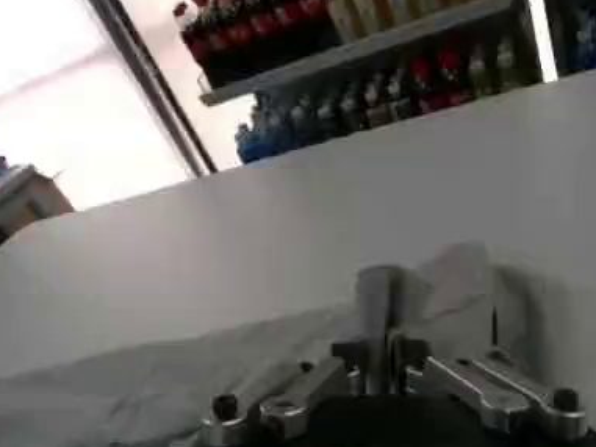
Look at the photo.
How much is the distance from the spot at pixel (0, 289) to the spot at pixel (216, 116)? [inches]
67.8

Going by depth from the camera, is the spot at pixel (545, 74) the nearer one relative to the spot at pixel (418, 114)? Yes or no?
Yes

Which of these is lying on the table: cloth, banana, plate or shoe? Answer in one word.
Cloth

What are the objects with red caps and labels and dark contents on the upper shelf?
They are bottles of a dark drink.

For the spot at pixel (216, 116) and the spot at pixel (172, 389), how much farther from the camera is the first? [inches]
78.5

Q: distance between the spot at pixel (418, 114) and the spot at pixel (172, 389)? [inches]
45.4

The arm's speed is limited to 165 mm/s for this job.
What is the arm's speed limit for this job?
165 mm/s

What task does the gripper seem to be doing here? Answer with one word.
Folding

